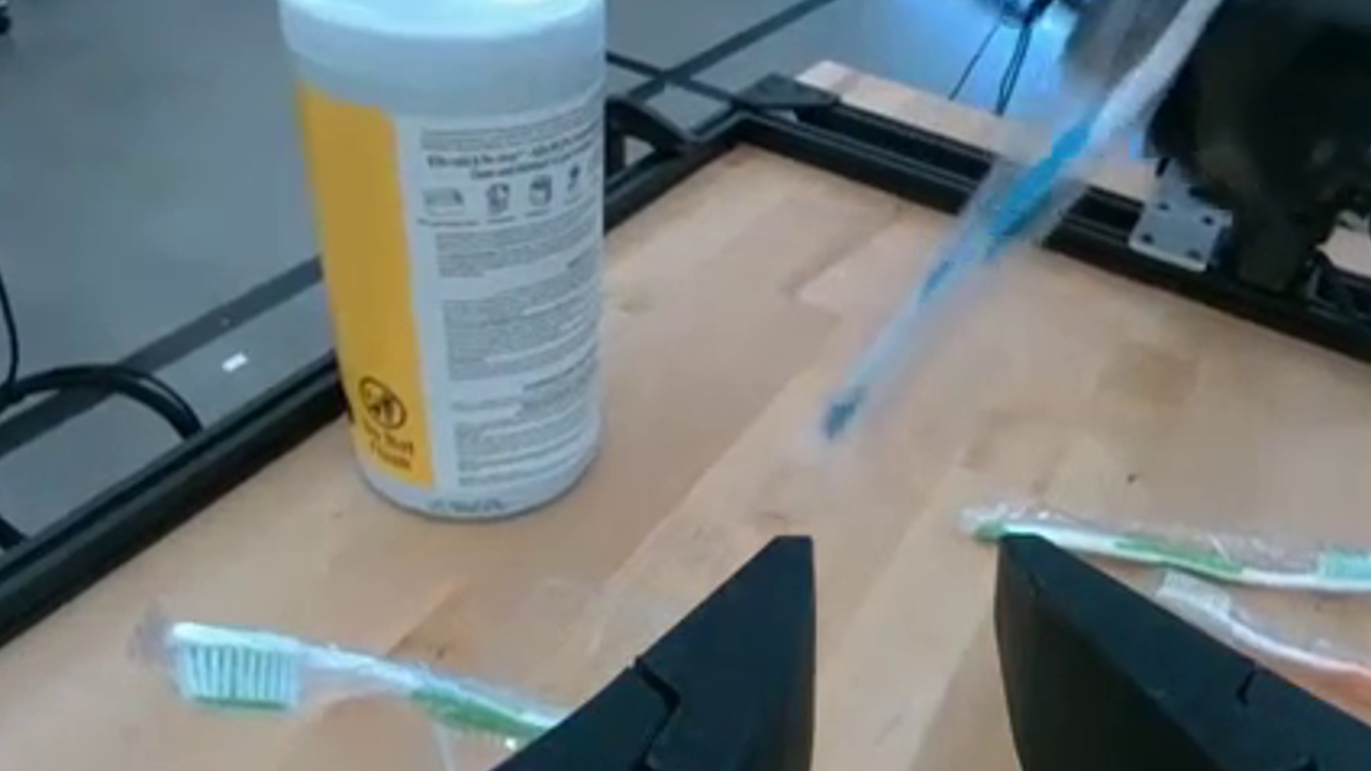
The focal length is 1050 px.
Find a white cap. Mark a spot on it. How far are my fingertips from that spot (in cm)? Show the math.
Where the fingertips would meet: pixel (898, 570), depth ≈ 11.0 cm
White cap: pixel (446, 17), depth ≈ 32.2 cm
Ahead = object depth − fingertip depth = 32.2 − 11.0 = 21.2 cm
Right of the fingertips ≈ -12.0 cm
Down from the fingertips ≈ -13.4 cm
Straight-line distance = √(ahead² + right² + down²) = √(21.2² + (-12.0)² + (-13.4)²) = 27.8 cm
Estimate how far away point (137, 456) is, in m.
1.53
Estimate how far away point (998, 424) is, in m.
0.54
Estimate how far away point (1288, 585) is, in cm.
46.7
